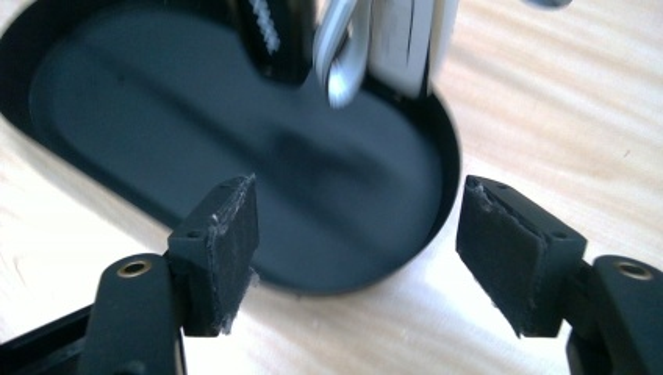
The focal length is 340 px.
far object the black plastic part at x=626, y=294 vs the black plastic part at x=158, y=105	black plastic part at x=158, y=105
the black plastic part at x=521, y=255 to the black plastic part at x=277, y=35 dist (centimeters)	14.2
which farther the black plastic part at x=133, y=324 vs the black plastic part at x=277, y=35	black plastic part at x=277, y=35
